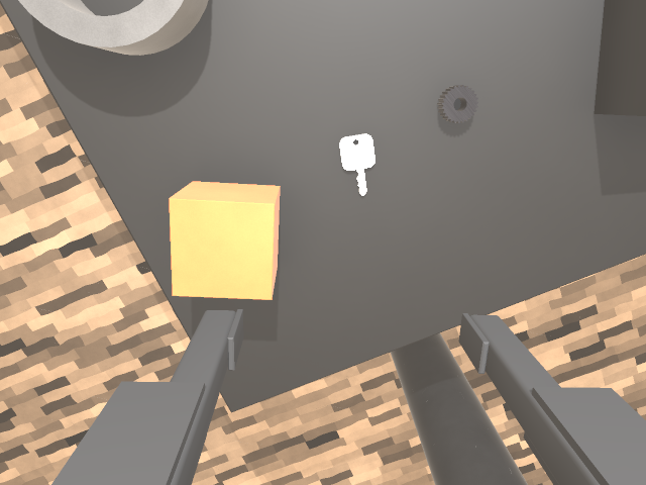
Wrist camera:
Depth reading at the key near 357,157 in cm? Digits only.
32.9
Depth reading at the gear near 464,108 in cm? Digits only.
31.4
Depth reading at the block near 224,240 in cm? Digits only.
28.2
